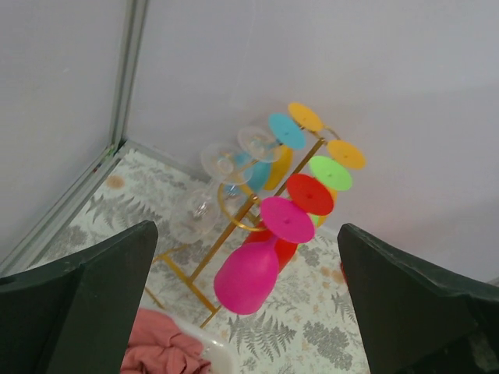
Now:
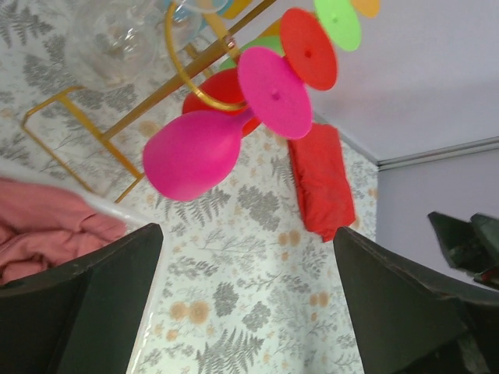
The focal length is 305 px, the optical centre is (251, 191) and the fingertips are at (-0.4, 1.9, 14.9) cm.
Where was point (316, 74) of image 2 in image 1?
[317, 206]
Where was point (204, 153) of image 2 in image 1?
[253, 271]
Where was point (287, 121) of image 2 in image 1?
[294, 233]
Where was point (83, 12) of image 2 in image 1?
[179, 201]
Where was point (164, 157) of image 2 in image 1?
[228, 279]
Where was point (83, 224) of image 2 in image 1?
[172, 340]
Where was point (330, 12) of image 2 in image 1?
[325, 171]
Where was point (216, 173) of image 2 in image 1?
[263, 284]
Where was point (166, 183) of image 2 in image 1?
[231, 299]
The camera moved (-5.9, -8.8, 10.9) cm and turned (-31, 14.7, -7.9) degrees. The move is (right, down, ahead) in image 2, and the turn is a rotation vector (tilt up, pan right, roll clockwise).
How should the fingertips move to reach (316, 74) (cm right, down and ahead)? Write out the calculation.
Same point in image 1: (317, 206)
Lens distortion: small
Corrected for the turn = (317, 206) rotated by (31, -14.7, 7.9) degrees = (249, 34)
Disparity in x = 249 − 316 = -67 px
Pixels from centre = 249 − 251 = -2 px
Depth = (focal length × move right − pixels from centre × move ahead) / disparity = (305 × (-5.9) − (-2) × 10.9) / (-67) = (-1799.5 − (-21.8)) / (-67) = -1777.7 / (-67) = 26.5 cm
Right of the camera ≈ 5.8 cm
Down from the camera ≈ -10.3 cm
Offset = (right, down, depth) − fingertips = (5.8, -10.3, 26.5) − (-0.4, 1.9, 14.9) = (6.2, -12.2, 11.6) cm
If I closed now, would that point be between the fingertips? no
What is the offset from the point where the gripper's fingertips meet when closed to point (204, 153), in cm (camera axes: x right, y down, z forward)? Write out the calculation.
Same point in image 1: (253, 271)
Lens distortion: small
Corrected for the turn = (253, 271) rotated by (31, -14.7, 7.9) degrees = (171, 95)
Disparity in y = 95 − 153 = -58 px
Pixels from centre = 95 − 191 = -96 px
Depth = (focal length × move down − pixels from centre × move ahead) / disparity = (305 × (-8.8) − (-96) × 10.9) / (-58) = (-2684 − (-1046.4)) / (-58) = -1637.6 / (-58) = 28.2 cm
Right of the camera = (x − centre x) × depth / focal length = (204 − 251) × 28.2 / 305 = -4.3 cm
Down from the camera = (y − centre y) × depth / focal length = (153 − 191) × 28.2 / 305 = -3.5 cm
Offset = (right, down, depth) − fingertips = (-4.3, -3.5, 28.2) − (-0.4, 1.9, 14.9) = (-3.9, -5.4, 13.3) cm
If I closed now, would that point be between the fingertips? no
